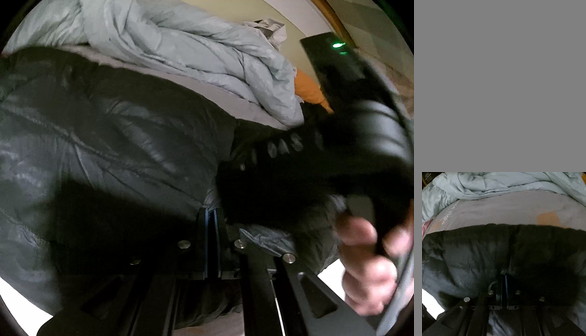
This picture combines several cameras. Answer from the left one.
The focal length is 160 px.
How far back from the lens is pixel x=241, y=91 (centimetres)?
Approximately 48.8 centimetres.
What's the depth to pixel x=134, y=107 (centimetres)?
Depth: 10.0 centimetres.
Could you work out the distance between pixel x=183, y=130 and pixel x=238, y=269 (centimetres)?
10.3 centimetres or so.
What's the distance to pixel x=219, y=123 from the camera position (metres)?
Depth: 0.149 metres.
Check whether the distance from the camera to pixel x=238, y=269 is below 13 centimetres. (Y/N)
Y
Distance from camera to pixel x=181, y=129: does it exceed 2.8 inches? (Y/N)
Y
